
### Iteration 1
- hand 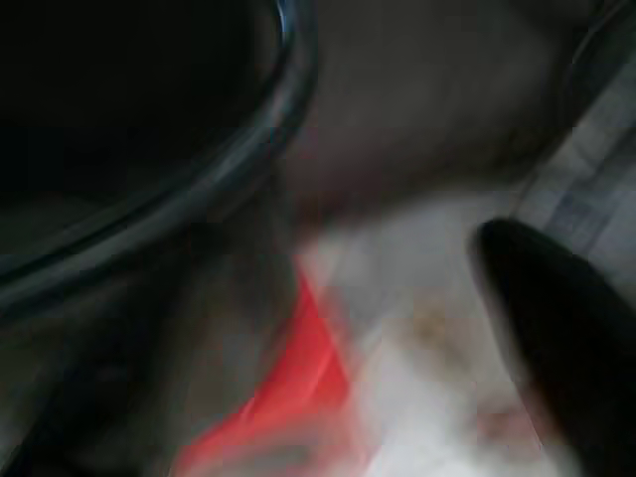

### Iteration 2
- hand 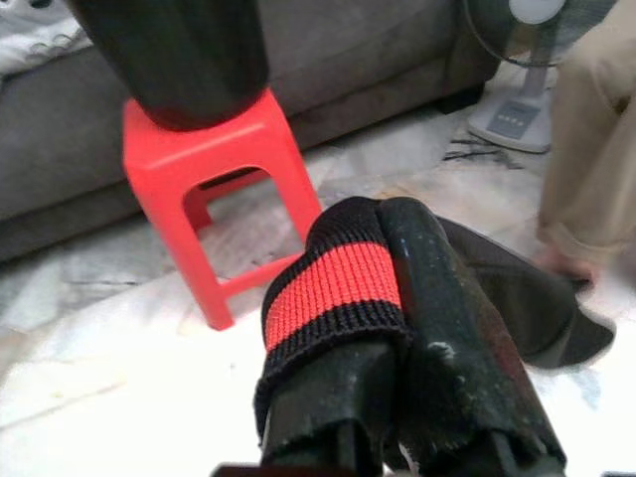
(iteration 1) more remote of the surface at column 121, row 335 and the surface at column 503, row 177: surface at column 503, row 177
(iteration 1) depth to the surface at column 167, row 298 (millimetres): 71

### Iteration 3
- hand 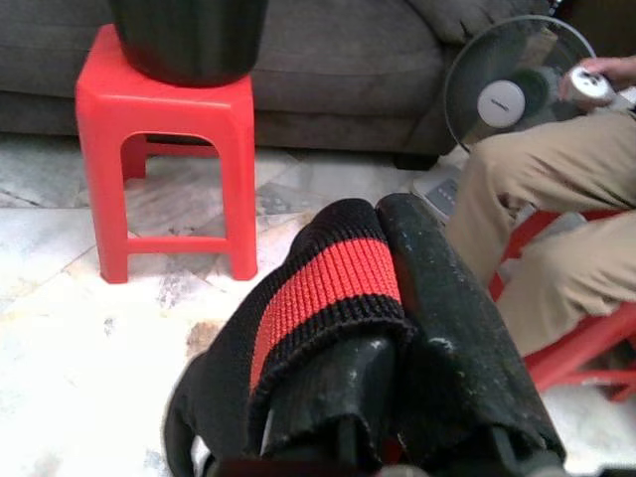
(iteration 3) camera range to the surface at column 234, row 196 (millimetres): 747

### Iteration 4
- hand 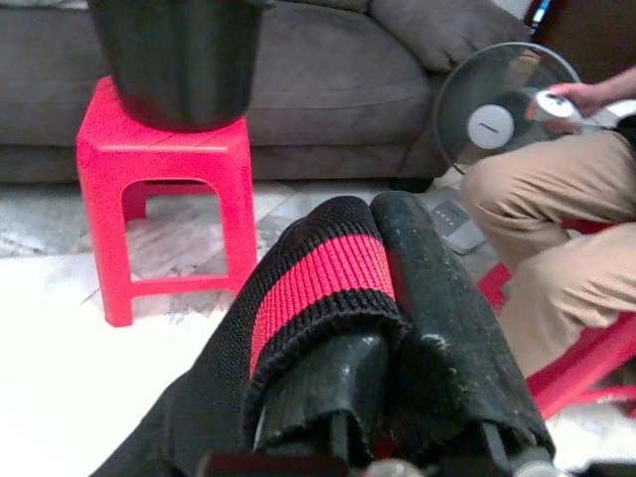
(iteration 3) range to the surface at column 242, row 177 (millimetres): 721
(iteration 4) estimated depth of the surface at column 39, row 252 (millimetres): 969
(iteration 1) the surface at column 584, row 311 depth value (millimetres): 65
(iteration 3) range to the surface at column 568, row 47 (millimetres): 872
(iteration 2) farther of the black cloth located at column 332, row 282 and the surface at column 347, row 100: surface at column 347, row 100
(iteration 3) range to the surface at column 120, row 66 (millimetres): 636
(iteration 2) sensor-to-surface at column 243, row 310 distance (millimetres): 918
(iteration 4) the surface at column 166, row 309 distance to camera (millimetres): 913
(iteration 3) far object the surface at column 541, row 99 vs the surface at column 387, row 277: surface at column 541, row 99
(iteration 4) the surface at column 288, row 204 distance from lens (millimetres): 1224
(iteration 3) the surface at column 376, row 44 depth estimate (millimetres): 935
